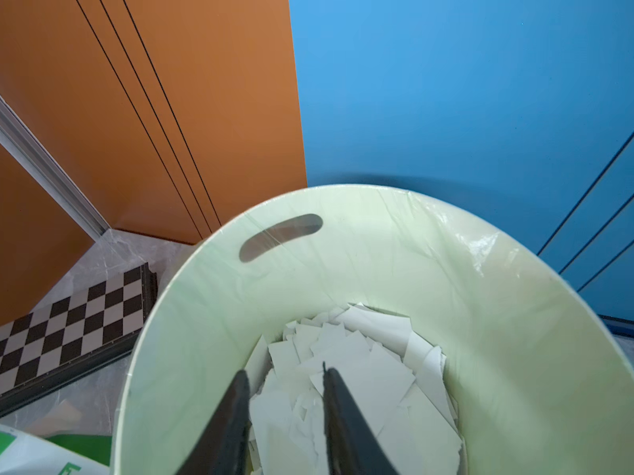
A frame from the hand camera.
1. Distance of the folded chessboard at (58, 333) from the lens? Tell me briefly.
The folded chessboard at (58, 333) lies at roughly 44.2 centimetres from the camera.
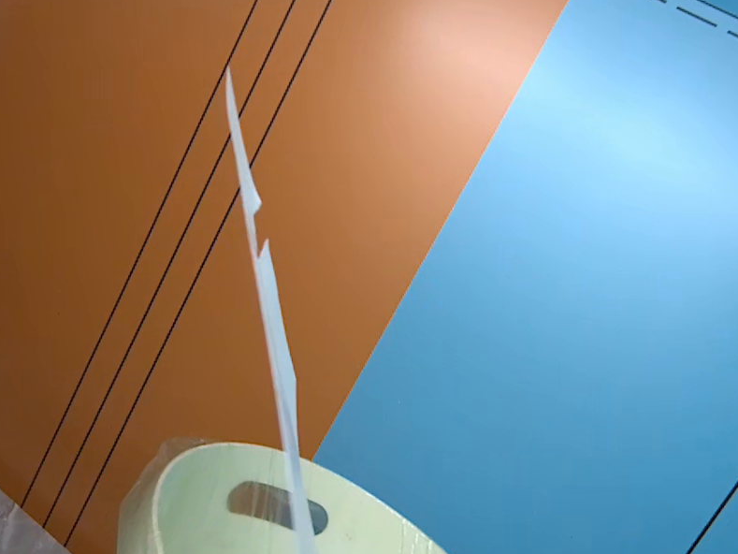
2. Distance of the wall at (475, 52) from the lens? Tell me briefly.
The wall at (475, 52) lies at roughly 60.9 centimetres from the camera.
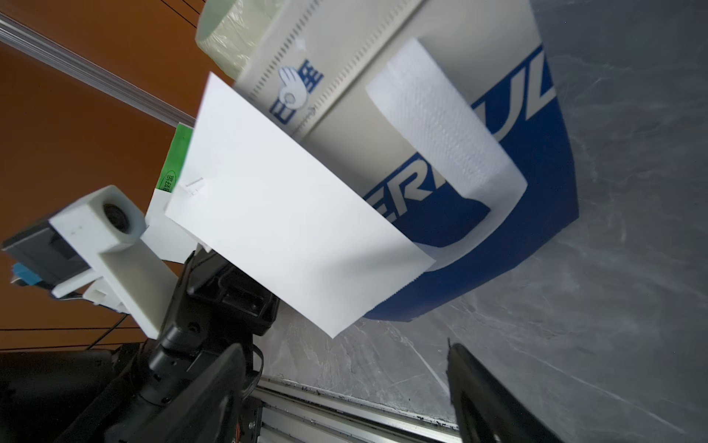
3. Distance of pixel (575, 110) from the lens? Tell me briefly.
Pixel (575, 110) lies at roughly 28.8 centimetres from the camera.
